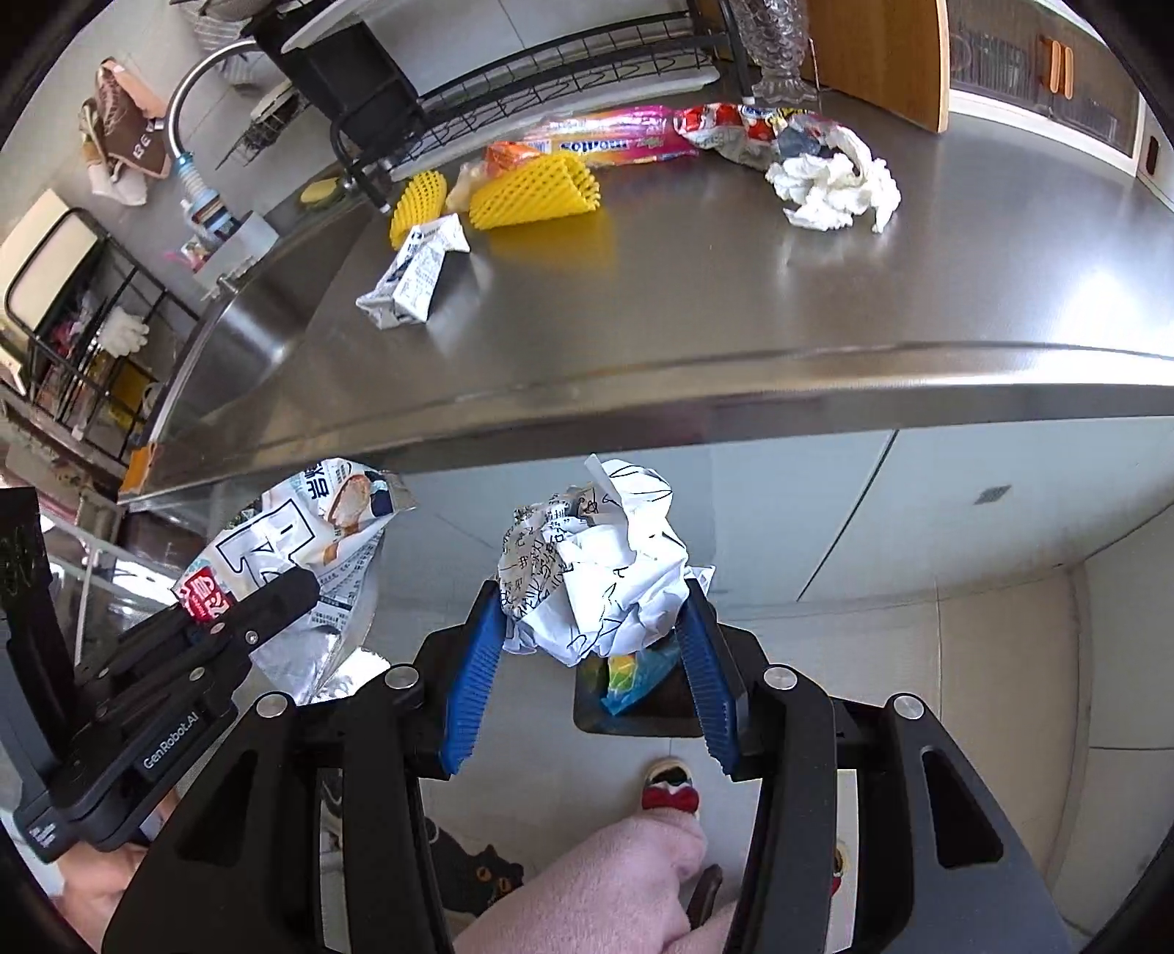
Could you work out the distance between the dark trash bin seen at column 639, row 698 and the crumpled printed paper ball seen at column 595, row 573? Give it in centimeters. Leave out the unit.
68
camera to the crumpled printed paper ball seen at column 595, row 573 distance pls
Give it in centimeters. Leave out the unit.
10
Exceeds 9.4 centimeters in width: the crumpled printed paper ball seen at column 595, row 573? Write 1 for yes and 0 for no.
0
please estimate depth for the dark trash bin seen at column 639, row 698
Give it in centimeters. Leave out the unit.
69
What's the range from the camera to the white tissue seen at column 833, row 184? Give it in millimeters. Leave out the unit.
177
